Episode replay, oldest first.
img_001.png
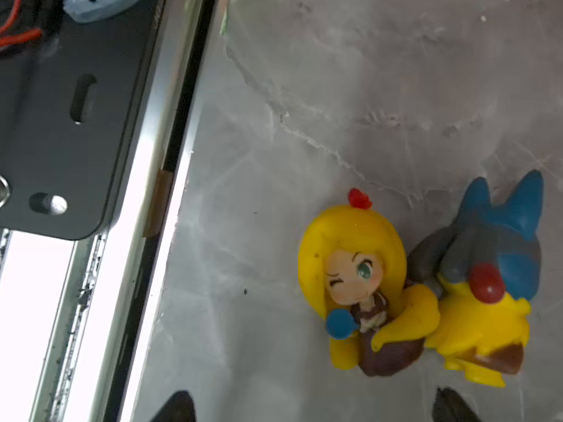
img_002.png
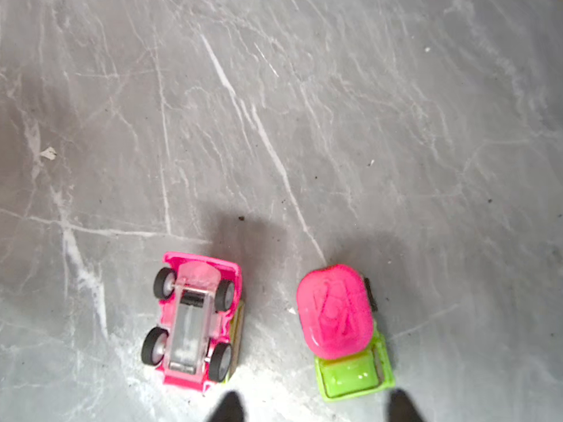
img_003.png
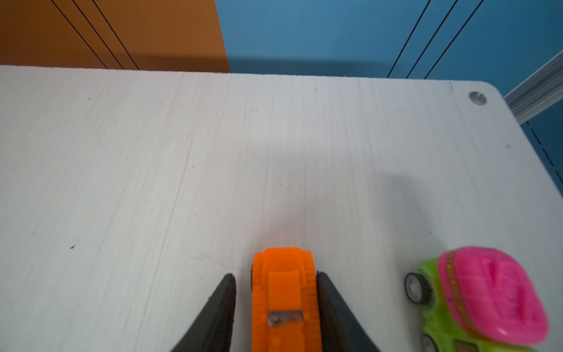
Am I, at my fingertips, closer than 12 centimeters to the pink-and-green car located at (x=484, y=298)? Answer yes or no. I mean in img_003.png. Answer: yes
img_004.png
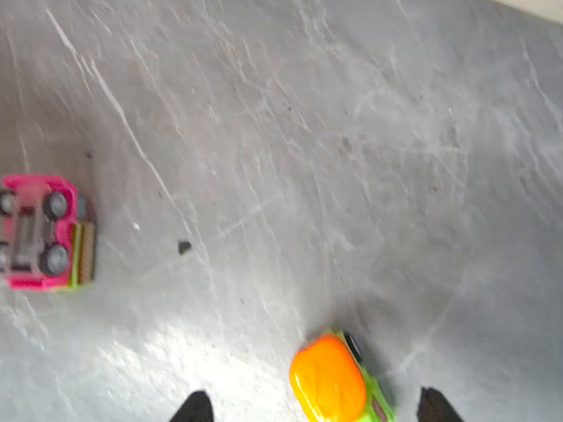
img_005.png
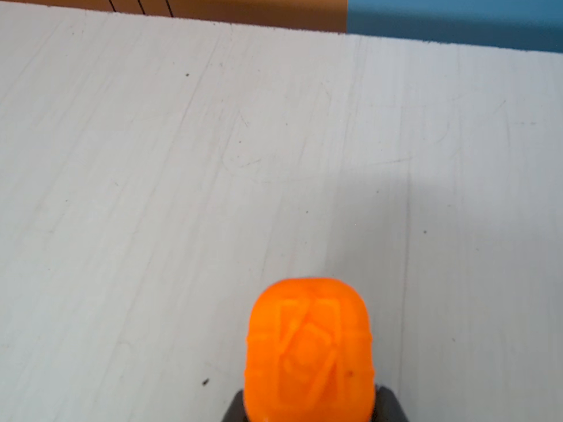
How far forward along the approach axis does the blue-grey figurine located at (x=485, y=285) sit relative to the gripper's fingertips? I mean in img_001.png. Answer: 3.0 centimeters
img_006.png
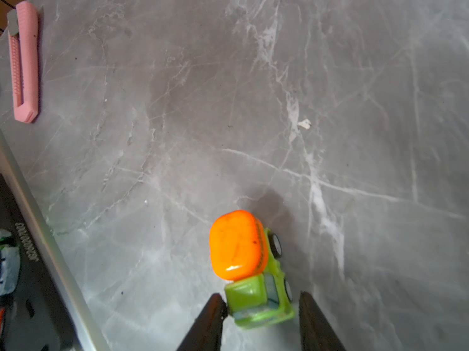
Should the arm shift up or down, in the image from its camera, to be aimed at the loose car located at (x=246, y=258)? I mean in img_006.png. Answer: up
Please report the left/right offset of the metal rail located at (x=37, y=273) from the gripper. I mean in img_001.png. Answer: 9.5 centimeters left
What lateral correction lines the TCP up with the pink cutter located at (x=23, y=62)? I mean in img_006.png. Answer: 25.0 centimeters left
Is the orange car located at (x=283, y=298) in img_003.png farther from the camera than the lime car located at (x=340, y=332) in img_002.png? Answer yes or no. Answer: no
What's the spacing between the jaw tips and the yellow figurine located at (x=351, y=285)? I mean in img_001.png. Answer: 4.2 centimeters
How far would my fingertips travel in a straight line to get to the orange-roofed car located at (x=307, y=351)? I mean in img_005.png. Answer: 3.0 centimeters
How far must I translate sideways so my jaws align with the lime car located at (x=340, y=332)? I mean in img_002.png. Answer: 1.1 centimeters right
